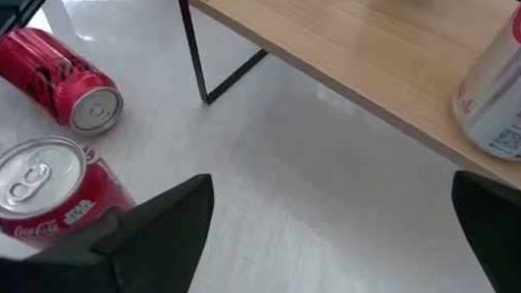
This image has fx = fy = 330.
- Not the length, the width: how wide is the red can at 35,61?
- For the red can at 35,61, the width is 5.9 cm.
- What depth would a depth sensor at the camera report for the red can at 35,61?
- From where the picture was taken, the red can at 35,61 is about 31.0 cm away.
